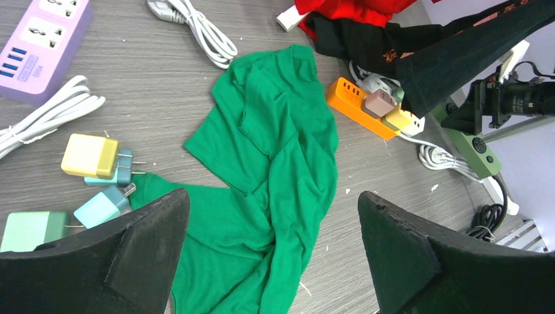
In normalised coordinates running from -1 at the left edge to +1 at the right edge, is the black garment at pixel <434, 72>'s horizontal coordinate positive or negative?
=> positive
Moving sideways at a steady speed, the black garment at pixel <434, 72> would exit the picture quickest by heading which way, right or left?
=> right
